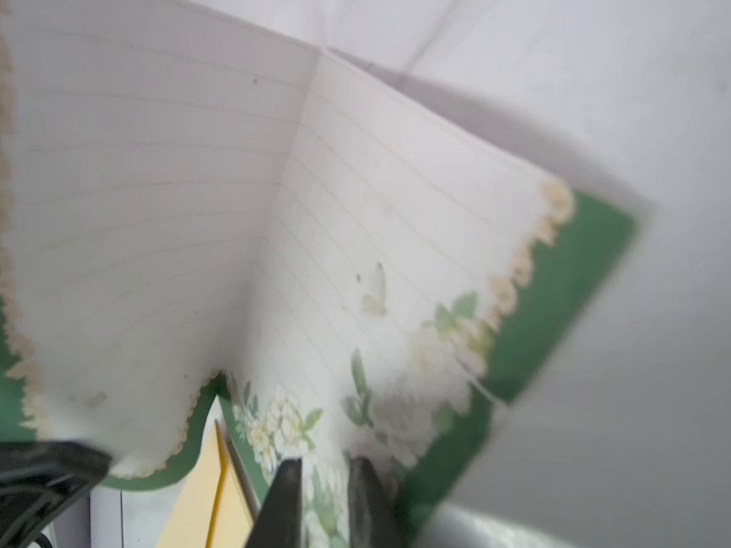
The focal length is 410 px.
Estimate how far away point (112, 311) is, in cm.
9.1
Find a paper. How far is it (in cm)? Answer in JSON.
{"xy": [219, 223], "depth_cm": 10.6}
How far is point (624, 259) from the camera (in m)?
0.058
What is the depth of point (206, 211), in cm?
10.0
